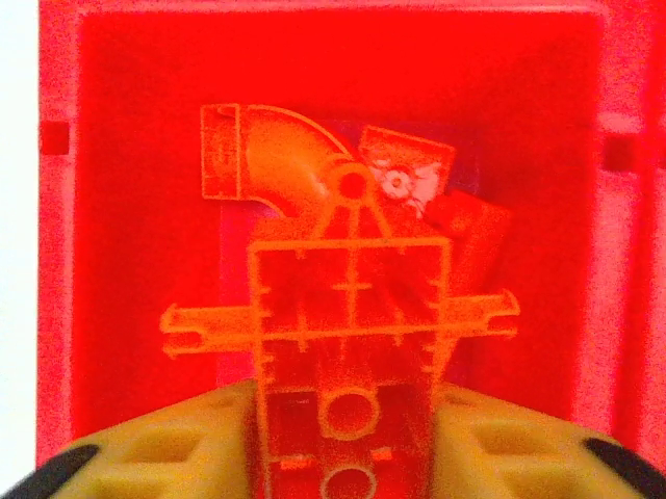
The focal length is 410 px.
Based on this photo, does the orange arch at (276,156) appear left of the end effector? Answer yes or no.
Yes
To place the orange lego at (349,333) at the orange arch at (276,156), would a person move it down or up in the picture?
Up
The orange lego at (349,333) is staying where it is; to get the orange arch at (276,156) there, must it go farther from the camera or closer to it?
Closer
